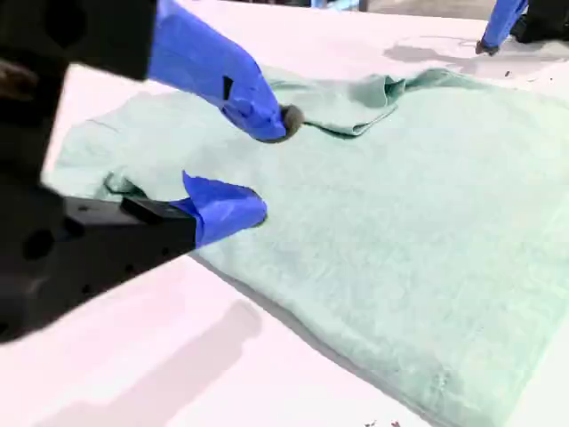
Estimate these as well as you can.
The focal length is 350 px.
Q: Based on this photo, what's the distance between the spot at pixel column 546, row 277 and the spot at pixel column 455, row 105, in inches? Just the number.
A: 2.6
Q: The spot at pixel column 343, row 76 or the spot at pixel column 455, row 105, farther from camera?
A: spot at pixel column 343, row 76
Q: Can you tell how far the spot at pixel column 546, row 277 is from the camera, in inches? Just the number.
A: 2.7
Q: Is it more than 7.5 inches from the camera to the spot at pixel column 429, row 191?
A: no
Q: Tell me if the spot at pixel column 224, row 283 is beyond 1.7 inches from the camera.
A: yes
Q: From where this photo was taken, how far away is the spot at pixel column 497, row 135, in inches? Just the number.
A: 3.9
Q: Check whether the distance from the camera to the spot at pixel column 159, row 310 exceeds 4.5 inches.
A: no
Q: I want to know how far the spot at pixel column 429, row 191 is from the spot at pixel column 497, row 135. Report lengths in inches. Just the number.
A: 1.2
